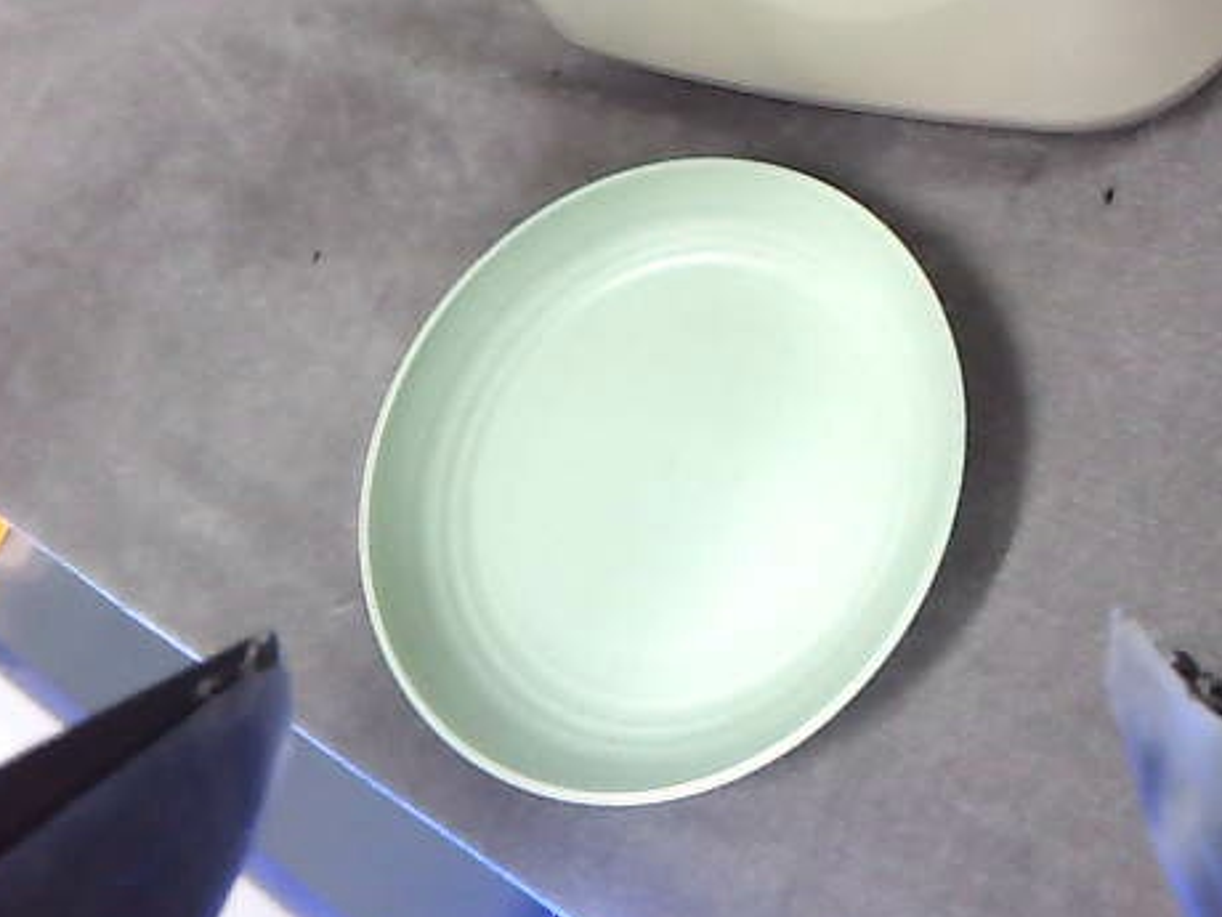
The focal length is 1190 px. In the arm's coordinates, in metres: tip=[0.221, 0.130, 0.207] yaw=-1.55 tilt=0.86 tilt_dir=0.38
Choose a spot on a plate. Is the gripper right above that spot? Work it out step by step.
Plate: pixel (662, 466)
Going straight down, the gripper lands at: (1003, 839)
Gap right in the picture ≈ -0.093 m
Gap up in the picture ≈ 0.110 m
Picture right, in the arm's axes = (cos(yaw), sin(yaw)) = (cos(-1.55), sin(-1.55)) = (0.021, -1.000)
Picture up, in the arm's axes = (-sin(yaw), cos(yaw)) = (1.000, 0.021)
Move = gap right × picture right + gap up × picture up = -0.093 × (0.021, -1.000) + 0.110 × (1.000, 0.021) = (0.108, 0.095) m
Goal = tip + move = (0.221, 0.130) + (0.108, 0.095) = (0.329, 0.225) m
Distance to move = √(0.108² + 0.095²) = 0.144 m
Lined up (within 0.02 m)? 0.144 ≥ 0.02, so no
